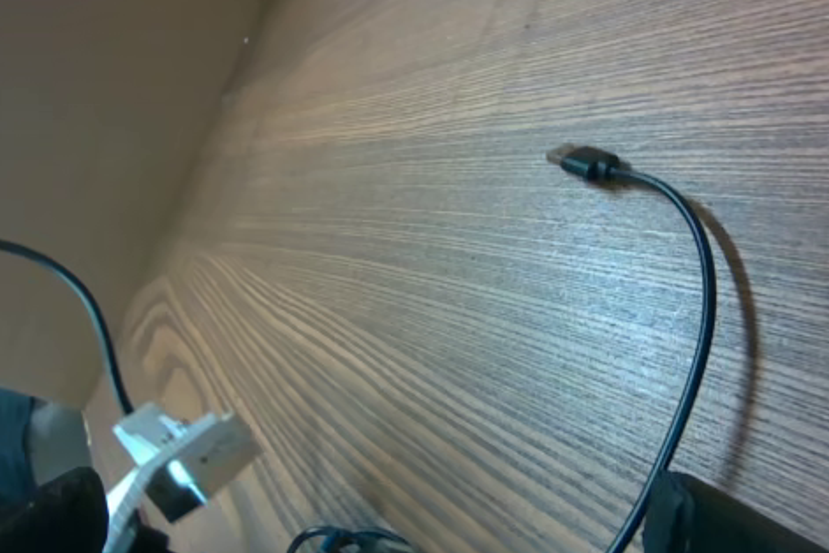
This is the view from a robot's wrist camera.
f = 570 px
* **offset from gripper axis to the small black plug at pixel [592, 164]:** Right 8.1 centimeters, up 2.2 centimeters
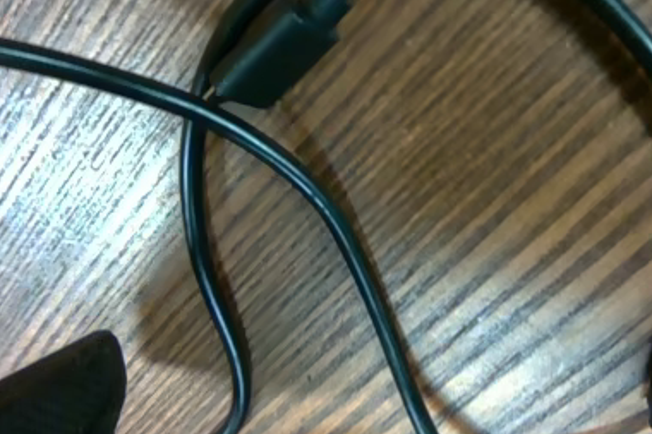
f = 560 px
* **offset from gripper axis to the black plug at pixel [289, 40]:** Left 1.4 centimeters, up 5.4 centimeters
